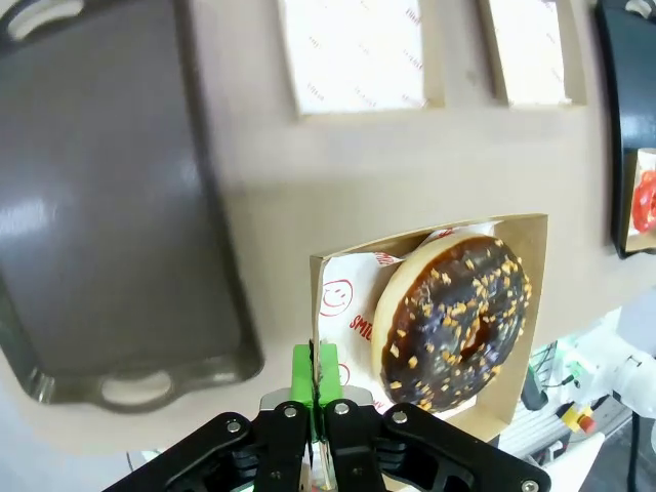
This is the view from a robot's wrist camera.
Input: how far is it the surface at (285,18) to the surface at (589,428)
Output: 102.5 cm
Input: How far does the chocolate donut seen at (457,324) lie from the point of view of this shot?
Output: 15.3 cm
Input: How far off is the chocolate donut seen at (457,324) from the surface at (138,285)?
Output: 27.6 cm
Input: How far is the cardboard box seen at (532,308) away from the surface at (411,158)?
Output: 19.5 cm
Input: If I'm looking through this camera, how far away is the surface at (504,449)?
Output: 72.7 cm
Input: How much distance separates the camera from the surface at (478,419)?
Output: 20.3 cm
